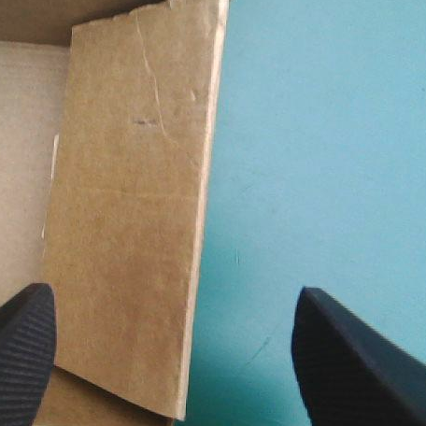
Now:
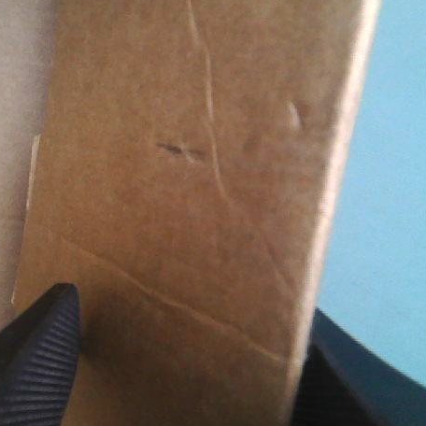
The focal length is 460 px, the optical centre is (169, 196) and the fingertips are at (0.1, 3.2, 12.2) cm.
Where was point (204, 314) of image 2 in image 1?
[160, 193]
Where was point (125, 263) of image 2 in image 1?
[117, 186]
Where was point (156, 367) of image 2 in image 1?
[138, 229]
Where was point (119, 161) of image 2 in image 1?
[111, 135]
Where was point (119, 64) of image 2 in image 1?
[108, 88]
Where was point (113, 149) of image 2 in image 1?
[107, 130]
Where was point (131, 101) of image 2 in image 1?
[116, 104]
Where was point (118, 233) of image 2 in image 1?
[112, 172]
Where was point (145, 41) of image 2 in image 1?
[122, 75]
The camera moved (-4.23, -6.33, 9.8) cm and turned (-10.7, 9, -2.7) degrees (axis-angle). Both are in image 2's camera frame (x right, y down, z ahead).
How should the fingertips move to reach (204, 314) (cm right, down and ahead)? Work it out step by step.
Match in image 1: (160, 193)
Lens distortion: small
Without the rotation = (160, 193) rotated by (10.7, -9, 2.7) degrees = (88, 103)
Parallax in y = 103 − 314 = -211 px
Pixels from centre = 103 − 196 = -93 px
Depth = (focal length × move down − pixels from centre × move ahead) ÷ parallax = (460 × (-6.33) − (-93) × 9.8) ÷ (-211) = (-2911.8 − (-911.4)) ÷ (-211) = -2000.4 ÷ (-211) = 9.5 cm
Right of the camera = (x − centre x) × depth ÷ focal length = (204 − 169) × 9.5 ÷ 460 = 0.7 cm
Down from the camera = (y − centre y) × depth ÷ focal length = (314 − 196) × 9.5 ÷ 460 = 2.4 cm
Offset = (right, down, depth) − fingertips = (0.7, 2.4, 9.5) − (0.1, 3.2, 12.2) = (0.6, -0.8, -2.7) cm
Between the fingers? maybe
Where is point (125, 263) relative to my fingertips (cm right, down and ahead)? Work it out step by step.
Match in image 1: (117, 186)
Lens distortion: small
Without the rotation = (117, 186) rotated by (10.7, -9, 2.7) degrees = (42, 92)
Parallax in y = 92 − 263 = -171 px
Pixels from centre = 92 − 196 = -104 px
Depth = (focal length × move down − pixels from centre × move ahead) ÷ parallax = (460 × (-6.33) − (-104) × 9.8) ÷ (-171) = (-2911.8 − (-1019.2)) ÷ (-171) = -1892.6 ÷ (-171) = 11.1 cm
Right of the camera = (x − centre x) × depth ÷ focal length = (125 − 169) × 11.1 ÷ 460 = -1.1 cm
Down from the camera = (y − centre y) × depth ÷ focal length = (263 − 196) × 11.1 ÷ 460 = 1.6 cm
Offset = (right, down, depth) − fingertips = (-1.1, 1.6, 11.1) − (0.1, 3.2, 12.2) = (-1.2, -1.6, -1.1) cm
Between the fingers? no
